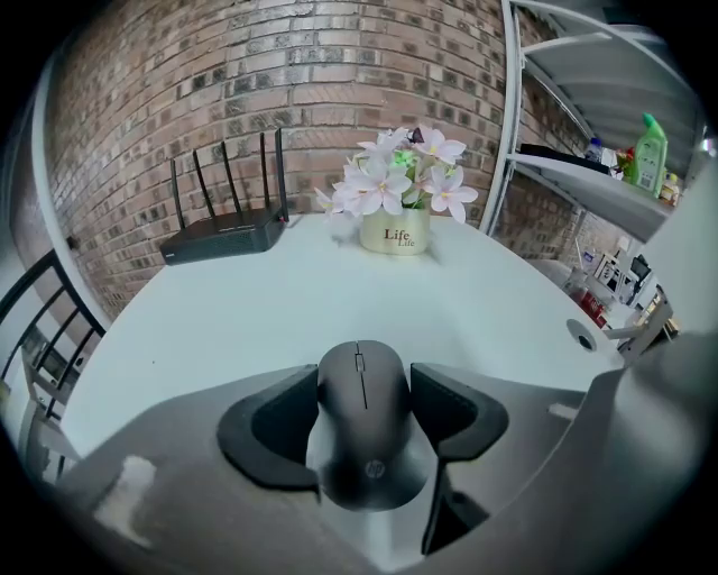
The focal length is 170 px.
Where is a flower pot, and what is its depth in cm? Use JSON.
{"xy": [402, 234], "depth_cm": 25.9}
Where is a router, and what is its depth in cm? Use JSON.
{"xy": [252, 230], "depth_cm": 25.3}
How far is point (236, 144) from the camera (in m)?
0.324
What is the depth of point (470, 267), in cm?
26.2
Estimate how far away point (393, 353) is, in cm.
10.6
